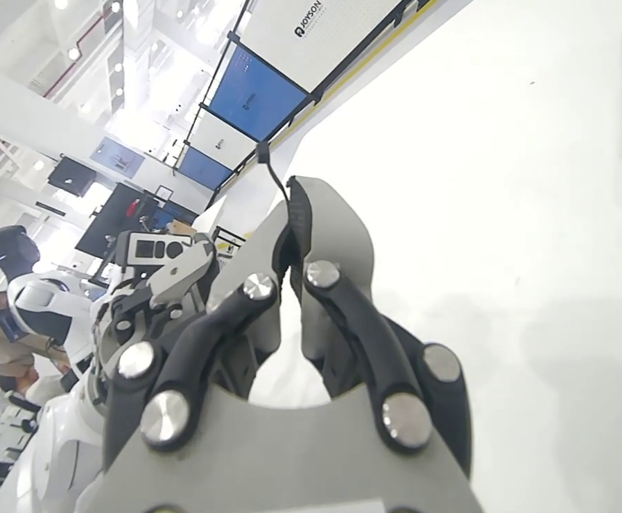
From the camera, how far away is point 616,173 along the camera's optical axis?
177 mm

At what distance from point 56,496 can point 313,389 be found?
0.229m

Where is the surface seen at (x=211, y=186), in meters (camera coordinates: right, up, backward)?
(-1.554, 1.125, -4.705)

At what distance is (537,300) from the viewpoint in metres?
0.194

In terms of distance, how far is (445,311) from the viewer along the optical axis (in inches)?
9.68

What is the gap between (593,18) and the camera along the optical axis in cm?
21.6

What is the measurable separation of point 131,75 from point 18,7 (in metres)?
1.695

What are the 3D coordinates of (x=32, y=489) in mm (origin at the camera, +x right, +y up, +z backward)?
(-244, -198, -312)

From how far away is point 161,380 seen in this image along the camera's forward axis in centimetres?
7.0

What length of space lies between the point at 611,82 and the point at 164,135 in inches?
233.79

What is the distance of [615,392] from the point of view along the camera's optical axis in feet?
0.505

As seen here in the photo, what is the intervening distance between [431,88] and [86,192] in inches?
170.76

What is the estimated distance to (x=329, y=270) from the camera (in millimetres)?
89

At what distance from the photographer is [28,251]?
52.31 inches

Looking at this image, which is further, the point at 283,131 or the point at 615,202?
the point at 283,131

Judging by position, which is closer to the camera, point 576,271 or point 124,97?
point 576,271

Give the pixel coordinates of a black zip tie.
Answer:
(272, 170)
